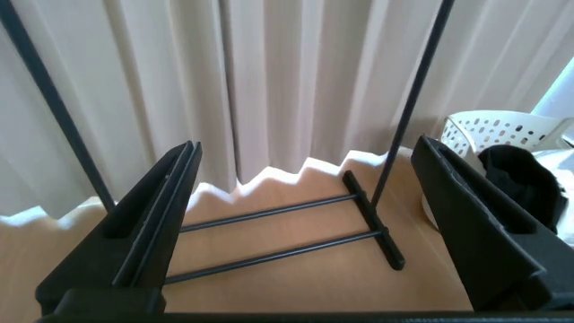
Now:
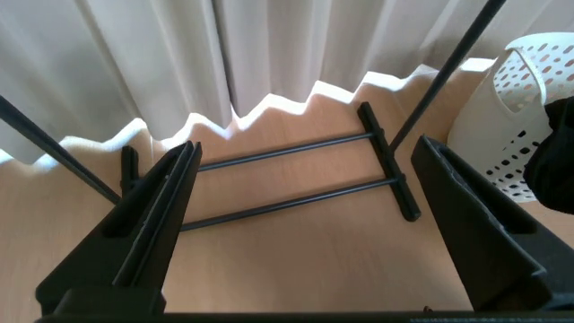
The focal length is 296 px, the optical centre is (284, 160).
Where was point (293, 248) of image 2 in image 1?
[290, 294]
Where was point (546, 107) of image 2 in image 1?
[479, 156]
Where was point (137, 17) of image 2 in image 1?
[171, 102]
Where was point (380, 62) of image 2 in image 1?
[359, 141]
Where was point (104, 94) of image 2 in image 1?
[134, 162]
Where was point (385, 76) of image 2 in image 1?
[365, 154]
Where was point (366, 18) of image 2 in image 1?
[341, 104]
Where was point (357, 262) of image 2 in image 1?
[350, 306]
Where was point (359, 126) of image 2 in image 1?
[344, 190]
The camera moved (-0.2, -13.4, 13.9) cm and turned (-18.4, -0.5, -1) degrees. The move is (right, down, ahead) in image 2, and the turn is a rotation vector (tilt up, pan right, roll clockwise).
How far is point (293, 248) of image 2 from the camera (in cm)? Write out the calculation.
In image 1: (290, 294)
Lens distortion: small
Without the rotation = (290, 294) rotated by (18.4, 0.5, 1) degrees = (291, 191)
Parallax in y = 191 − 248 = -57 px
Pixels from centre = 191 − 160 = 31 px
Depth = (focal length × move down − pixels from centre × move ahead) / parallax = (296 × (-13.4) − 31 × 13.9) / (-57) = (-3966.4 − 430.9) / (-57) = -4397.3 / (-57) = 77.1 cm
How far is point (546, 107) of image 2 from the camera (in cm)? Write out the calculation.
In image 1: (479, 156)
Lens distortion: small
Without the rotation = (479, 156) rotated by (18.4, 0.5, 1) degrees = (495, 61)
Parallax in x = 495 − 546 = -51 px
Pixels from centre = 495 − 284 = 211 px
Depth = (focal length × move right − pixels from centre × move ahead) / parallax = (296 × (-0.2) − 211 × 13.9) / (-51) = (-59.2 − 2932.9) / (-51) = -2992.1 / (-51) = 58.7 cm
